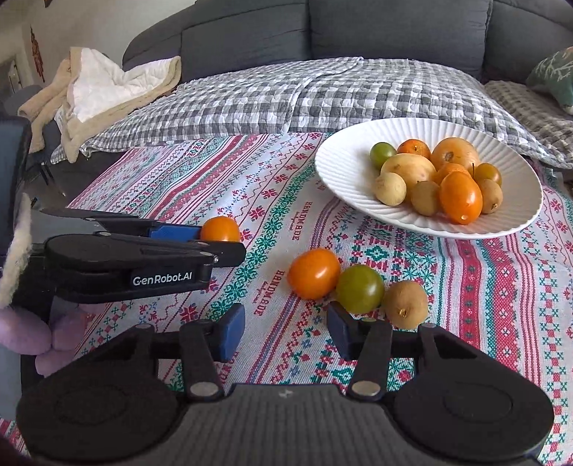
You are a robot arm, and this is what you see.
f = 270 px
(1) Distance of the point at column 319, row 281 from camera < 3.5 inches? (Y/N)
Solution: N
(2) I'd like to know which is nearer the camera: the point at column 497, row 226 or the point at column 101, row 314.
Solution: the point at column 497, row 226
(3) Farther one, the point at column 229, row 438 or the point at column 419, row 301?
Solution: the point at column 419, row 301
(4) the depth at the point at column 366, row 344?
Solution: roughly 3.0 inches
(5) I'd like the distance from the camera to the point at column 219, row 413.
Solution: roughly 1.8 inches
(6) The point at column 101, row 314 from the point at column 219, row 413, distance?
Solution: roughly 7.9 inches
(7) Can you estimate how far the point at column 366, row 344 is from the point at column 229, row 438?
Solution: roughly 2.1 inches
